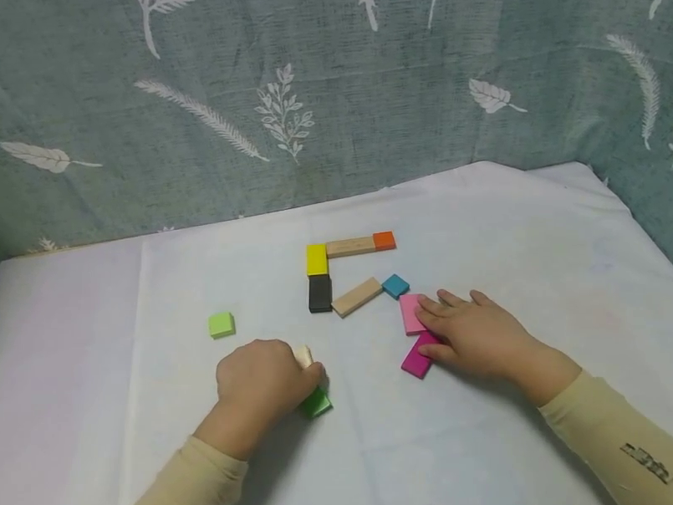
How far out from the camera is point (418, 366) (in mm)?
502

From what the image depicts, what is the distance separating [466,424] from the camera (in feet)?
1.51

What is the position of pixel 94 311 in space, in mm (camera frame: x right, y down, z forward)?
(-346, 95, 610)

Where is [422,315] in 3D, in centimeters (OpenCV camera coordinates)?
(11.2, 9.1, 52.2)

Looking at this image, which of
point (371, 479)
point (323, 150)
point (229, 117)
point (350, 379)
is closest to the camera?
point (371, 479)

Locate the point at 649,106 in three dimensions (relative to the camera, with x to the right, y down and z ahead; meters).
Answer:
(0.442, -0.229, 0.540)

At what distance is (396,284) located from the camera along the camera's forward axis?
574 millimetres

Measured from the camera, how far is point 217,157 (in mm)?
602

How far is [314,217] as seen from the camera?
2.187 ft

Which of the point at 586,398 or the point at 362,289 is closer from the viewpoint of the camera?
the point at 586,398

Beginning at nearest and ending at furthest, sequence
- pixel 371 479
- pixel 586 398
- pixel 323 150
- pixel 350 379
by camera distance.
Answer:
pixel 586 398
pixel 371 479
pixel 350 379
pixel 323 150

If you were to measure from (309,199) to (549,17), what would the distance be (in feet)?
1.43

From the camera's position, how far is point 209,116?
55.5 cm

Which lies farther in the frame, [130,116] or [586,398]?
[130,116]

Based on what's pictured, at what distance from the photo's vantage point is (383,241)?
622 millimetres

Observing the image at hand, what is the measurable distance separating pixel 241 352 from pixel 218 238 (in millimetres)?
268

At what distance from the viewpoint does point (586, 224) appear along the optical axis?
60.0 centimetres

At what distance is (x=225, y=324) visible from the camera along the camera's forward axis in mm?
563

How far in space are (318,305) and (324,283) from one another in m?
0.04

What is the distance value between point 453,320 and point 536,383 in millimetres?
111

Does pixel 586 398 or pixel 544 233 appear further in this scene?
pixel 544 233

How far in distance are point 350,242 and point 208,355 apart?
0.865 feet

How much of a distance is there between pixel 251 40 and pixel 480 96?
1.058 feet
